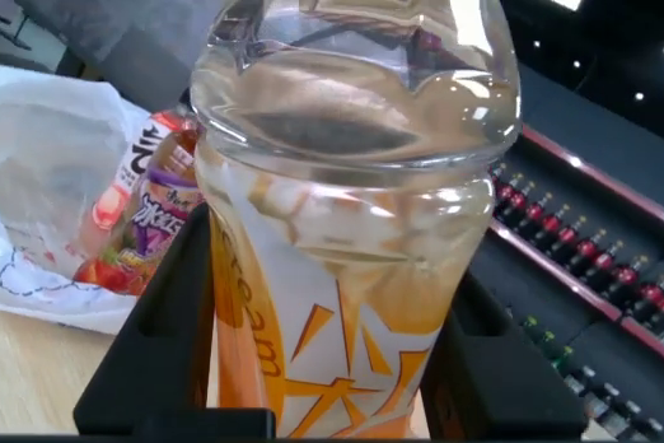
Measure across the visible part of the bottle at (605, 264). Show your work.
True size ≈ 23.5 cm
Endpoints: (590, 286), (622, 242)
Apparent size = √((622 - 590)² + (286 - 242)²) = 54 px
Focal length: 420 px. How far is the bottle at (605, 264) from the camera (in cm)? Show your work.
Depth = focal length × true size / apparent size = 420 × 23.5 / 54 = 182.8 cm
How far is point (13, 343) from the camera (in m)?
0.299
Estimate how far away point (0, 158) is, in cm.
43.6
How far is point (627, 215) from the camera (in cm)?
183.6
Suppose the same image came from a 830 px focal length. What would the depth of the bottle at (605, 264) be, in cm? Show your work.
Depth = focal length × true size / apparent size = 830 × 23.5 / 54 = 361.2 cm
